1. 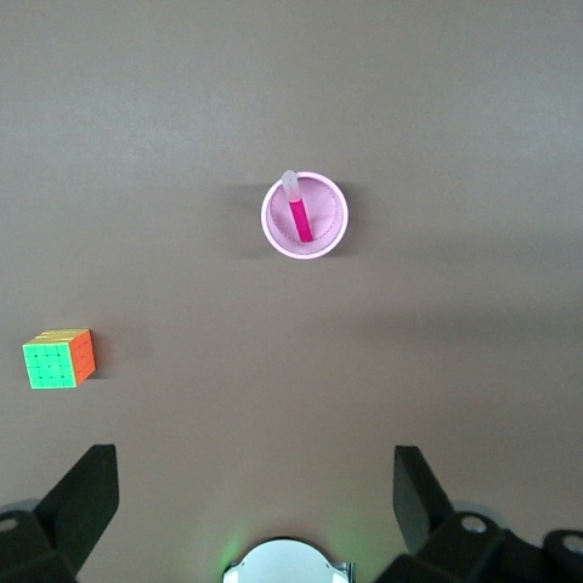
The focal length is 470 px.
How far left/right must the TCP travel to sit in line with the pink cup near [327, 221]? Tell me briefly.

Estimate: 2.4 in right.

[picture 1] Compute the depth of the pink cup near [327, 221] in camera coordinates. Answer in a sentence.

The camera is 22.6 in from the pink cup near [327, 221].

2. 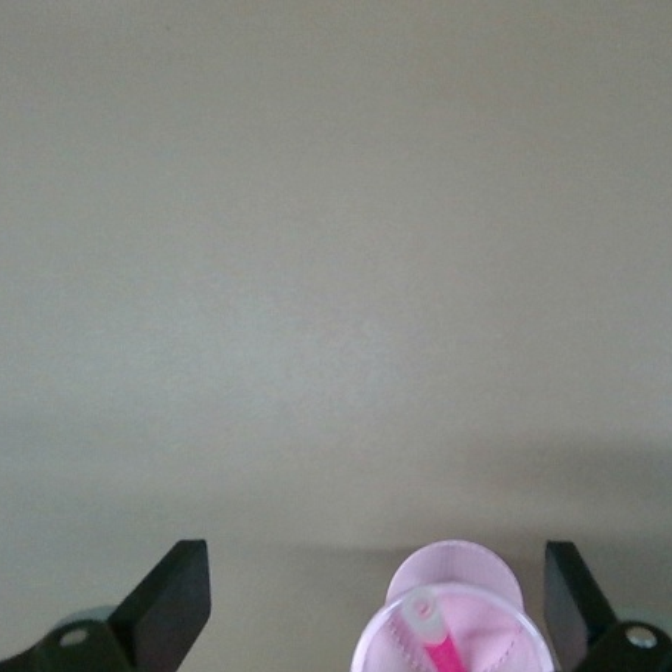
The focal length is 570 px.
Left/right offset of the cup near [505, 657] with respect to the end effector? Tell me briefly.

Approximately 2.5 in right.

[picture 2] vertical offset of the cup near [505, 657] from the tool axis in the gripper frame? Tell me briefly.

Target offset 4.8 in down.

